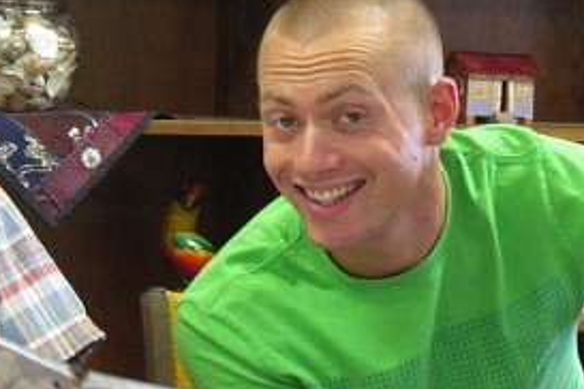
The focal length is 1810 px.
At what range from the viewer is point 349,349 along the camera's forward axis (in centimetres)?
186

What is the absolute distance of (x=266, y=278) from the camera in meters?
1.91

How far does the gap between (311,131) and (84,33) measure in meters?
1.62

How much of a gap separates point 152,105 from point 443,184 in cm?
162

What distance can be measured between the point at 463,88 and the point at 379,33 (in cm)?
160

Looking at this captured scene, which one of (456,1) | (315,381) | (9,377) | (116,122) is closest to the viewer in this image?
(9,377)

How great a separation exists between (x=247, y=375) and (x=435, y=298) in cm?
22

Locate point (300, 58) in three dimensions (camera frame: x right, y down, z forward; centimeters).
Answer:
(1, -15, 196)

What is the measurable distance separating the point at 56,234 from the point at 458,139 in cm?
157

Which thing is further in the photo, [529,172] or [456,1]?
[456,1]

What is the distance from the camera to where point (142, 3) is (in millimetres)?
3531

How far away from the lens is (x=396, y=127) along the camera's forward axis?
1962 millimetres

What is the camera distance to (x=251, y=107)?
345 centimetres

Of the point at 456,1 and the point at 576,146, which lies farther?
the point at 456,1

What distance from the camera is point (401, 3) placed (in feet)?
6.76

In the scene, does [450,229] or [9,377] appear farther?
[450,229]

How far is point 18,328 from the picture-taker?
6.24 ft

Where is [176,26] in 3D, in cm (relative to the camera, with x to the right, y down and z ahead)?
(-23, -33, 356)

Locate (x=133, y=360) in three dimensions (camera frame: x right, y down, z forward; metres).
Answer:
(-0.31, 0.33, 3.56)

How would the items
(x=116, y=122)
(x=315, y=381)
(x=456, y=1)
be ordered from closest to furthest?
(x=315, y=381), (x=116, y=122), (x=456, y=1)

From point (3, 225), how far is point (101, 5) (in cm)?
159

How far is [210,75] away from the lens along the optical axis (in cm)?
359

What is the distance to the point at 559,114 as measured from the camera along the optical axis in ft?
12.8
